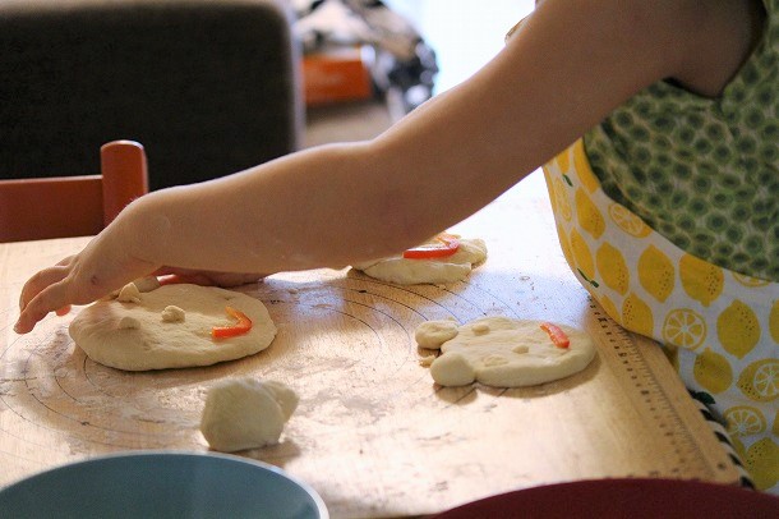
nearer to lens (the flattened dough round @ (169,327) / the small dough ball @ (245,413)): the small dough ball
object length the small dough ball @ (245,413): 5.0 cm
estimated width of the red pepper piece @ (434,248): 1.1 cm
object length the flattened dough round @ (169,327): 11.2 cm
